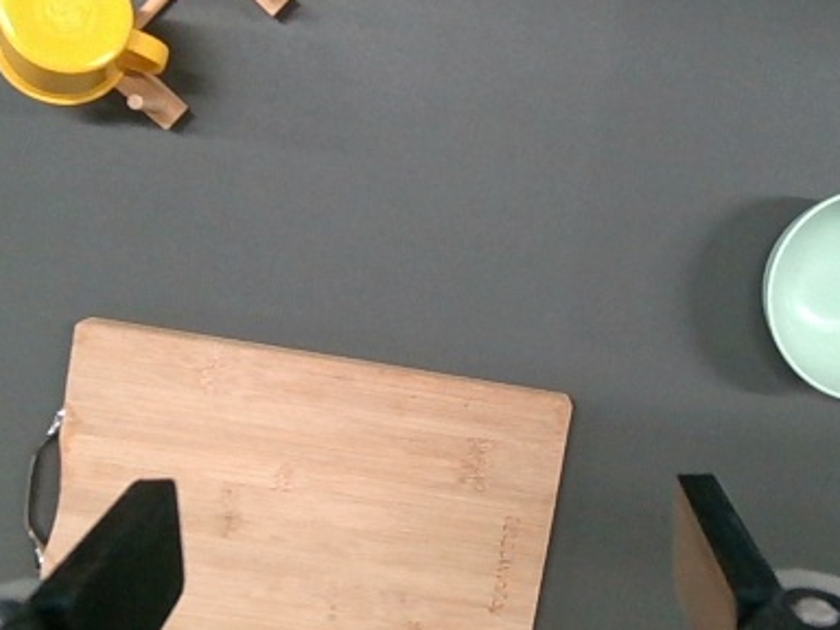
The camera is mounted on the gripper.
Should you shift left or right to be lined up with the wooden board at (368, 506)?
That's left.
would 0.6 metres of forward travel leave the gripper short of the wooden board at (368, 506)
No
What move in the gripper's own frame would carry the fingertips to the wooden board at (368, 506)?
Move 0.067 metres left, 0.171 metres down and 0.389 metres forward.
